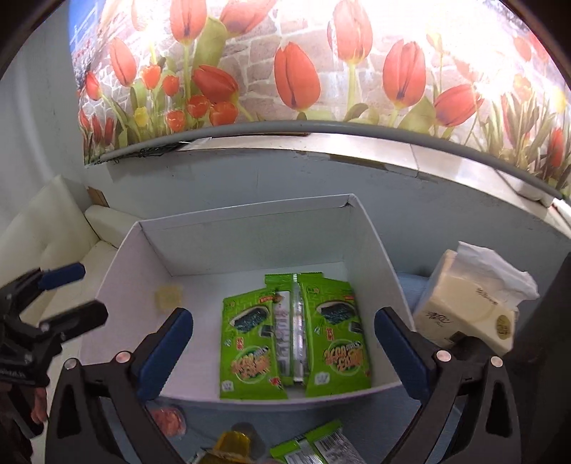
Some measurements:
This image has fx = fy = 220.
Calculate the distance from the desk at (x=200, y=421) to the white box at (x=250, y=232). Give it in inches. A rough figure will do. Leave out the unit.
10
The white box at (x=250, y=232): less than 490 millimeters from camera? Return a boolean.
True
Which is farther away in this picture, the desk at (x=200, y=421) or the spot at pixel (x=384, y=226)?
spot at pixel (x=384, y=226)
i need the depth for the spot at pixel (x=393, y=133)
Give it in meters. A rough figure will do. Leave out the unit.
0.24
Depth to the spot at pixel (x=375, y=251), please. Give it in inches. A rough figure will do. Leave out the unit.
8
